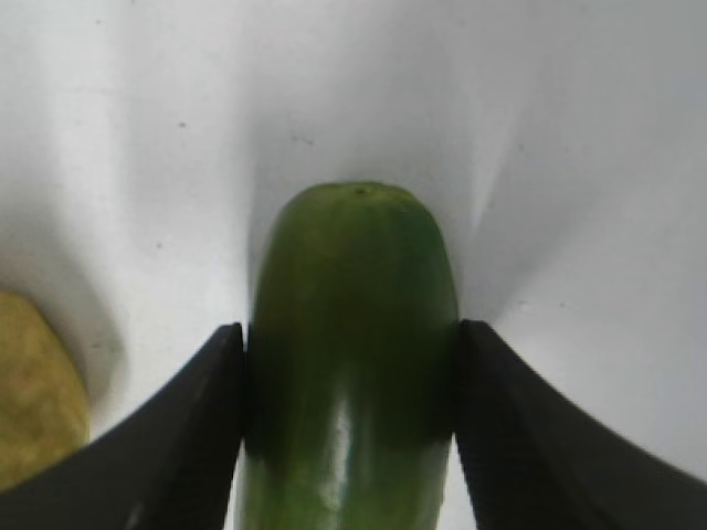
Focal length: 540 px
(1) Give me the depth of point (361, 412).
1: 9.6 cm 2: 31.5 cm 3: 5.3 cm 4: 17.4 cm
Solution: 1
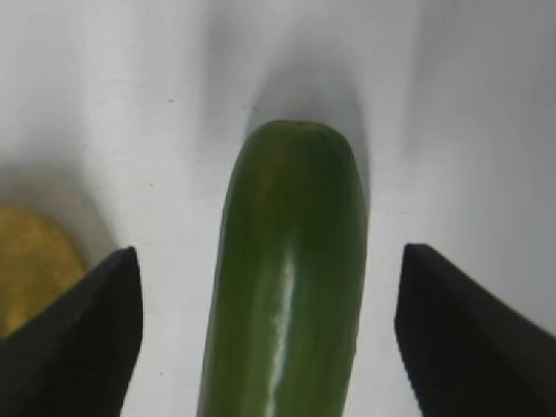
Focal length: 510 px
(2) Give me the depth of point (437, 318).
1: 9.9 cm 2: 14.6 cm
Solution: 1
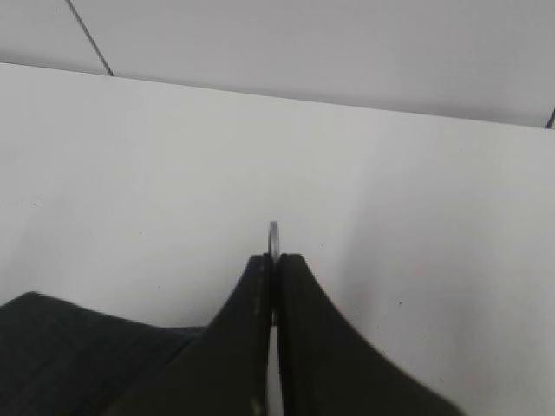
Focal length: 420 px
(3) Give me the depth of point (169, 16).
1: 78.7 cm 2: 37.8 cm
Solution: 2
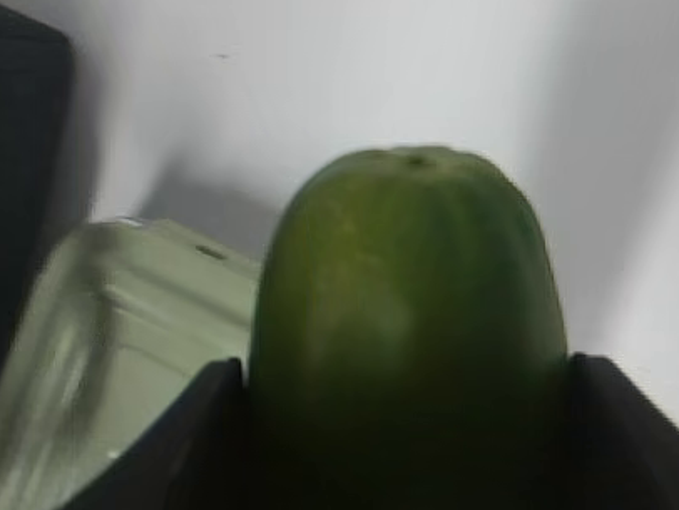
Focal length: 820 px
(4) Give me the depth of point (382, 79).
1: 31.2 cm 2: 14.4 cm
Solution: 1
